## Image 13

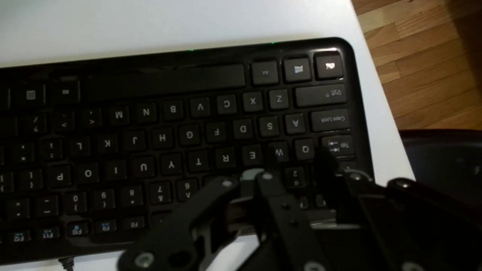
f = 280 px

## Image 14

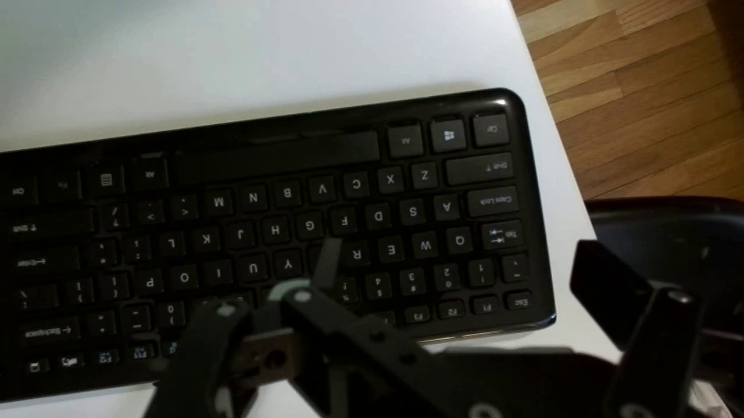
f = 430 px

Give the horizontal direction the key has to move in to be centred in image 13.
right

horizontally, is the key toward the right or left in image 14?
left

